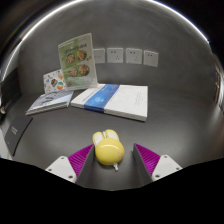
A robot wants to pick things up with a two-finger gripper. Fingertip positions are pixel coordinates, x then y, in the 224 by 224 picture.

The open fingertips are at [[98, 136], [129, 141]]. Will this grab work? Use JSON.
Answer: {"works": false, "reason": "slips"}

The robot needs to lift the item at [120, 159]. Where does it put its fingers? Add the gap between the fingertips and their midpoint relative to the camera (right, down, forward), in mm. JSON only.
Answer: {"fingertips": [[91, 155], [128, 152]], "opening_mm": 75, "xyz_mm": [-4, 85, 160]}

